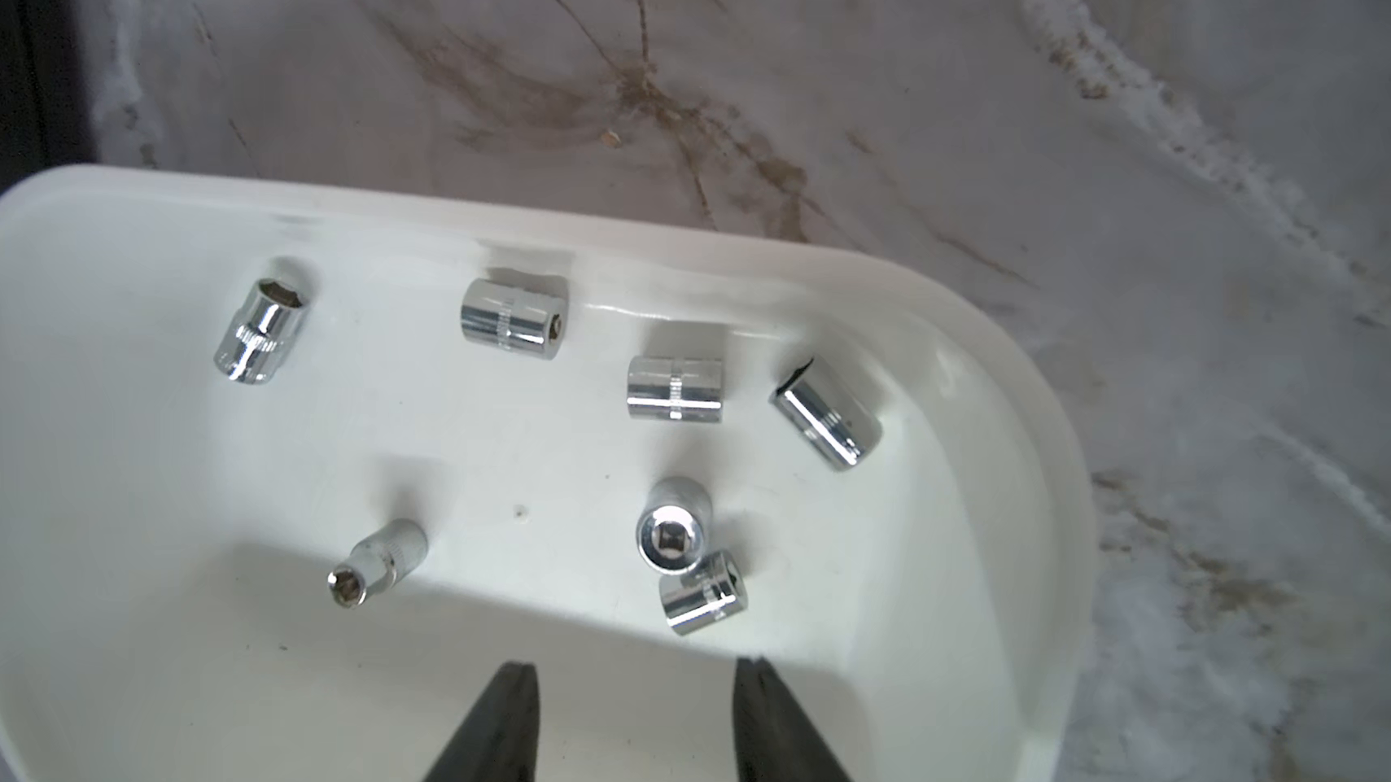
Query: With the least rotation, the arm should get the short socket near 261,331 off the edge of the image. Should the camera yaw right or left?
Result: right
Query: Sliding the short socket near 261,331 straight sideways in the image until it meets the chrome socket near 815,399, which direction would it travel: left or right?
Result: right
